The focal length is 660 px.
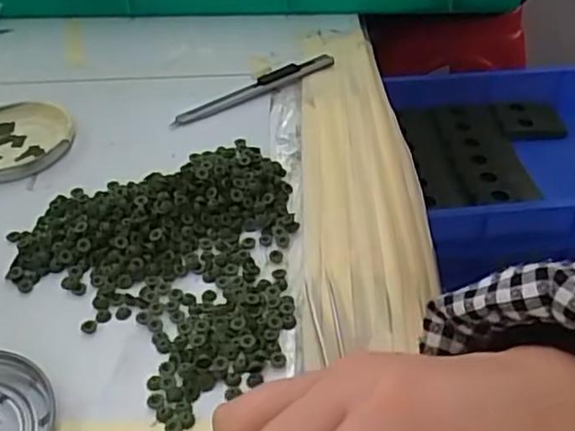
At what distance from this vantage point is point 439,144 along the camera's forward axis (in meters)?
1.07

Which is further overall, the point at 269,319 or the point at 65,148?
the point at 65,148

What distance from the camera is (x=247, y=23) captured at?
57.4 cm

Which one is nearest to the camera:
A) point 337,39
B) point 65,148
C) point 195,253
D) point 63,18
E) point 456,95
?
point 195,253

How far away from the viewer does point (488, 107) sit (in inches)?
45.19

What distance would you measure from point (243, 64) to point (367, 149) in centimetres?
15.0

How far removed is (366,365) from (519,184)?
0.85 metres

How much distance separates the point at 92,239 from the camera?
13.38 inches

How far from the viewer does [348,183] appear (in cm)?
37.0

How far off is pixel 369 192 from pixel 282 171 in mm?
57

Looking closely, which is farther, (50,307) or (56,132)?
(56,132)

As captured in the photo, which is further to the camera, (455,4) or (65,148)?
(455,4)

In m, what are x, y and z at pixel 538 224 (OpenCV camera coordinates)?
(0.326, 0.011, 0.881)

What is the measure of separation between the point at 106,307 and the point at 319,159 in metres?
0.15

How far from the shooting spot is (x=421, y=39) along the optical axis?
1228 millimetres

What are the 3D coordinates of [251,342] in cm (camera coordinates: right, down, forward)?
(-1.6, 5.6, 29.5)

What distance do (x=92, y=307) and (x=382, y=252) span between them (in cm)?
14.3

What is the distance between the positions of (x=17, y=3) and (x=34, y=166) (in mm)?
252

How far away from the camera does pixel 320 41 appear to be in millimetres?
528

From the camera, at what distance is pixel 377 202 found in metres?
0.36

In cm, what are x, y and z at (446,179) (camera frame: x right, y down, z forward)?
(23.7, -5.5, 100.0)

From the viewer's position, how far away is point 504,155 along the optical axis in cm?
105.6

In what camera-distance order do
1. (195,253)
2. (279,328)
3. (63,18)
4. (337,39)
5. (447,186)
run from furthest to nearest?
(447,186), (63,18), (337,39), (195,253), (279,328)
